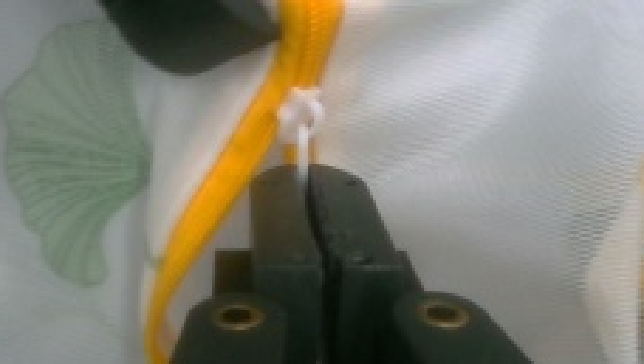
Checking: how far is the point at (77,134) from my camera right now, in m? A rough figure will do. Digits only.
0.14
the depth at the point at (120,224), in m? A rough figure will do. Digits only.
0.15
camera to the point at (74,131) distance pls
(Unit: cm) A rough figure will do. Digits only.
14
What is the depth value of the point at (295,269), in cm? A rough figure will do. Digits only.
7
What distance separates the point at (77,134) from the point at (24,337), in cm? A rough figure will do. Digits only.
5
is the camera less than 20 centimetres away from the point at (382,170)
yes
